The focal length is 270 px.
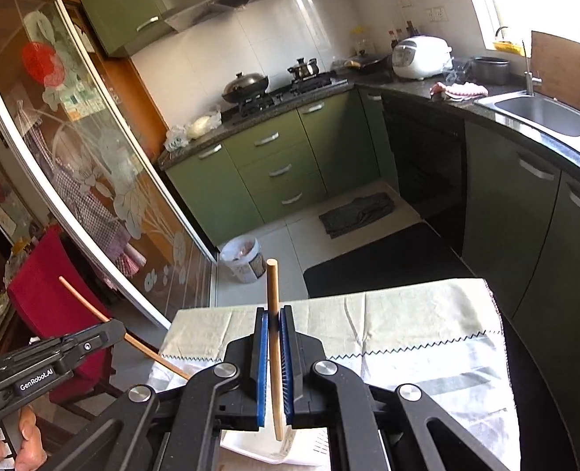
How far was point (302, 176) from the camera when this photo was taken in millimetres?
1691

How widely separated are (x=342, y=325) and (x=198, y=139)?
1.511 meters

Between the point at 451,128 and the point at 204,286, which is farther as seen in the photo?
the point at 204,286

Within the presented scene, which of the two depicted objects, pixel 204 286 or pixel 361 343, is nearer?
pixel 361 343

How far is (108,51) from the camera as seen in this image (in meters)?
1.088

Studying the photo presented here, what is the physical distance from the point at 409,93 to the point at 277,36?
3.977 feet

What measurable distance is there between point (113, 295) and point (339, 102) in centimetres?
228.0

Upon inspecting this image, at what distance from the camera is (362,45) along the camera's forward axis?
5.078 ft

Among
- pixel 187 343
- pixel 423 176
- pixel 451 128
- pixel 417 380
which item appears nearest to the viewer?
pixel 417 380

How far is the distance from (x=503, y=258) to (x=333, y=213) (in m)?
1.170

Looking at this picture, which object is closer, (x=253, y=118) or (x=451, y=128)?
(x=451, y=128)

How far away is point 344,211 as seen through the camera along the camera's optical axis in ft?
5.770

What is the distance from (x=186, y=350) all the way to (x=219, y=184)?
129.8 centimetres

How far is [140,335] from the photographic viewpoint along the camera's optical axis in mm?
1530

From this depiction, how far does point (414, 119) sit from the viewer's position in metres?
0.987

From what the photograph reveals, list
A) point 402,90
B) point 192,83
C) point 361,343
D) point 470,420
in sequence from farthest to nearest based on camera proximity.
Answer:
point 192,83
point 402,90
point 361,343
point 470,420

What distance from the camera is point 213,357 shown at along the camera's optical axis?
42.7 cm

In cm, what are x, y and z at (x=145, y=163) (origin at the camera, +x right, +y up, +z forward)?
(-79.1, 41.5, 132.3)

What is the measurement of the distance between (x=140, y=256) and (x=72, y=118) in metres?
0.686

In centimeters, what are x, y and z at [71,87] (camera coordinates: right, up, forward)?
(-95.3, 69.2, 78.1)

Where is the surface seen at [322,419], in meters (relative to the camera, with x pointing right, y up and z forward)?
(0.010, -0.053, 0.066)

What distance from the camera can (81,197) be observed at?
0.752 metres

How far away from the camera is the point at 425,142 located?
993 mm
